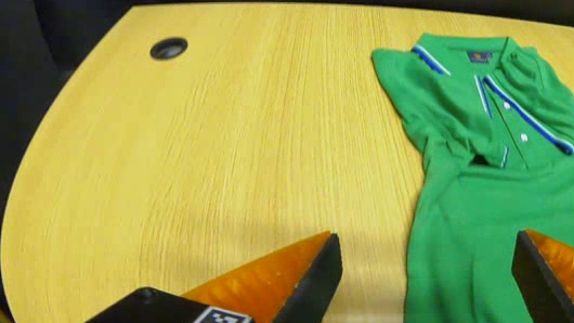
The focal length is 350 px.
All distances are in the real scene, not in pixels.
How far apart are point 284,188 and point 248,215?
0.128 feet

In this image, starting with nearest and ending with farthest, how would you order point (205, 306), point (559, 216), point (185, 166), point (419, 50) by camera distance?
point (205, 306)
point (559, 216)
point (185, 166)
point (419, 50)

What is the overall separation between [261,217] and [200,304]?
17.2 centimetres

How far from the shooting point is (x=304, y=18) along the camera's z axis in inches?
18.35

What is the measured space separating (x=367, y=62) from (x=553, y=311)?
0.37 m

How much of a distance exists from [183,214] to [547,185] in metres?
0.31

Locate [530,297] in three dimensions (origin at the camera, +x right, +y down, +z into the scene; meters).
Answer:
(0.080, 0.063, 0.097)

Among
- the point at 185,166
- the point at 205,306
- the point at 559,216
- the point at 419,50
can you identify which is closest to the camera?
the point at 205,306

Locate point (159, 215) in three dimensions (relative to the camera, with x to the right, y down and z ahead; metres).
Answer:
(-0.108, 0.052, 0.270)

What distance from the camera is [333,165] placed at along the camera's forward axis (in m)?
0.29

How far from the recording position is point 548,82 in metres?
0.32

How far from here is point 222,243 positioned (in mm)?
253

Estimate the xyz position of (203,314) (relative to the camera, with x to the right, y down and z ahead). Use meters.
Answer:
(-0.028, 0.048, 0.087)

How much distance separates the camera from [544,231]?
211mm

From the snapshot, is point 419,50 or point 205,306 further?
point 419,50

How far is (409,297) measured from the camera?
0.678 ft

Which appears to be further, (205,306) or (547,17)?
(547,17)

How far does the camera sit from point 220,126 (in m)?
0.34

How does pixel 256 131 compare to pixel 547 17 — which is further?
pixel 547 17

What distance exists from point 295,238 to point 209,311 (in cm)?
16.4

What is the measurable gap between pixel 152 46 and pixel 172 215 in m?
0.29

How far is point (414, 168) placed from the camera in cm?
28.1

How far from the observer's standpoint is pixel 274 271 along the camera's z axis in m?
0.12
